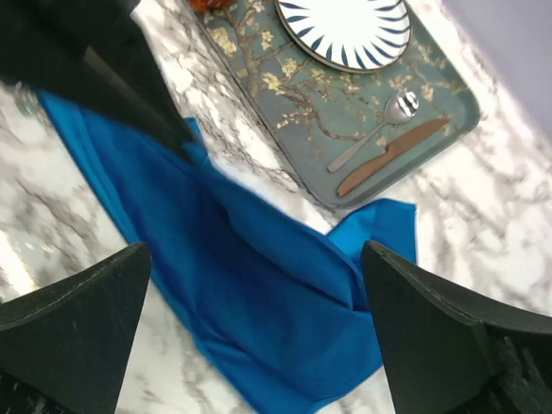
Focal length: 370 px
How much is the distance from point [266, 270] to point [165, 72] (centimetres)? About 25.6cm
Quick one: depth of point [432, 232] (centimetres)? About 47.0cm
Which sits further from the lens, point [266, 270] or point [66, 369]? Point [266, 270]
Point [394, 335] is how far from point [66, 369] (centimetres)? About 8.9cm
